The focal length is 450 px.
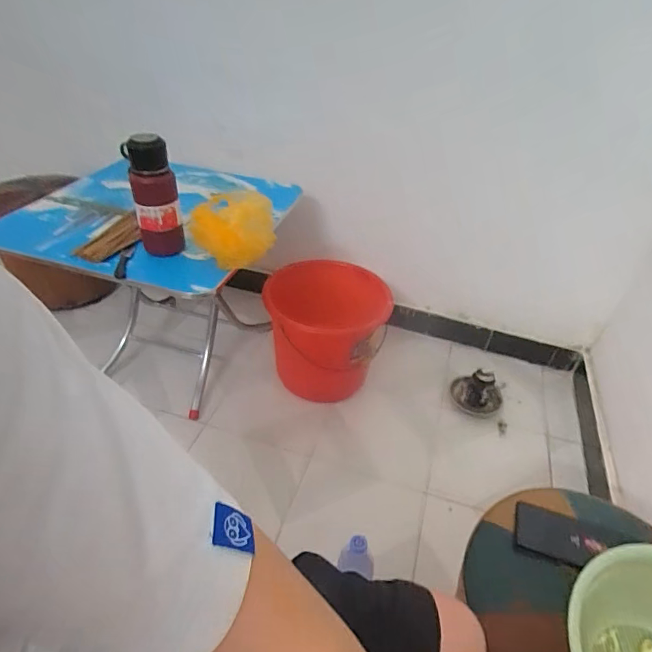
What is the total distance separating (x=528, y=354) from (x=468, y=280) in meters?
0.332

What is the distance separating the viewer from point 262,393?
1368 mm

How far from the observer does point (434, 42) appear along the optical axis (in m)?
0.654

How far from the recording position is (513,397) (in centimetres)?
140.4

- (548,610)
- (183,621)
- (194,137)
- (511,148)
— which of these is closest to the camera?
(183,621)

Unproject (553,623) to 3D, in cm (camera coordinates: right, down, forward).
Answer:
(27.2, 35.6, 54.2)

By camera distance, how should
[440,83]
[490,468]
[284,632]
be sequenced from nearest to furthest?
[284,632], [440,83], [490,468]

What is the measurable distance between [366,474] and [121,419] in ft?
3.343

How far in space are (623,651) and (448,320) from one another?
3.643 feet

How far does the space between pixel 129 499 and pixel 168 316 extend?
1.401m

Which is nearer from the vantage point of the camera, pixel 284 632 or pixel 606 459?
pixel 284 632

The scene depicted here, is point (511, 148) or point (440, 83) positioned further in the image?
point (511, 148)

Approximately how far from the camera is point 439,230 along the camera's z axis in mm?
1314

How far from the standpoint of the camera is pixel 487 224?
1.263 m

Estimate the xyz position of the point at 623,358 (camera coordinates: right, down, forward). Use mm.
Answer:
(889, 98, 1352)

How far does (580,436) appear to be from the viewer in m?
1.297

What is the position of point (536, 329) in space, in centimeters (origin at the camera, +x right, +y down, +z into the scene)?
(67.6, 1.1, 145.4)

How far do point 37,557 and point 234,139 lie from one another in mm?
1248

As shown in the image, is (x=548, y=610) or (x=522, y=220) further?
(x=522, y=220)

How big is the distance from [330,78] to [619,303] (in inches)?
42.64

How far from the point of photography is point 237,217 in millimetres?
972

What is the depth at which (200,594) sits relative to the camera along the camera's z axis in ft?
0.644

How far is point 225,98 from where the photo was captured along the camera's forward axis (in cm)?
109.7
